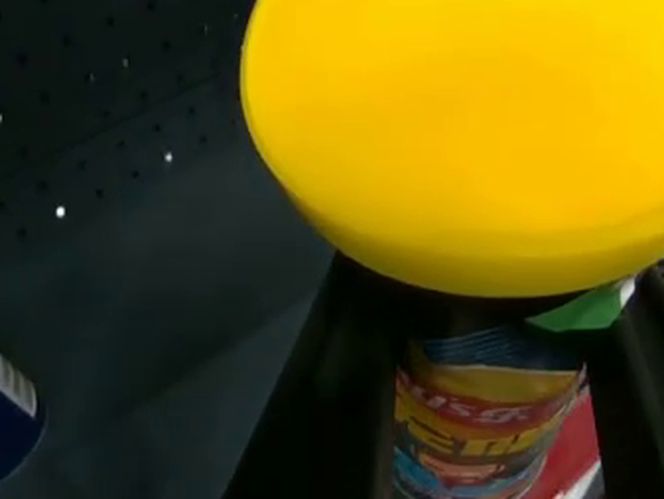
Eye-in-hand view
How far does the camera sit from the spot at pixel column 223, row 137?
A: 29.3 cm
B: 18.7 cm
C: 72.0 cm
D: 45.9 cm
D

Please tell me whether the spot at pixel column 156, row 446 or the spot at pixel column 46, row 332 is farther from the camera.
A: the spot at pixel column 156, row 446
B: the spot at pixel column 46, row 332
B

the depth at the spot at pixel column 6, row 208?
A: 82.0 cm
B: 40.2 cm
B

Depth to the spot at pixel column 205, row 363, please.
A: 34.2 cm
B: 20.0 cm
A

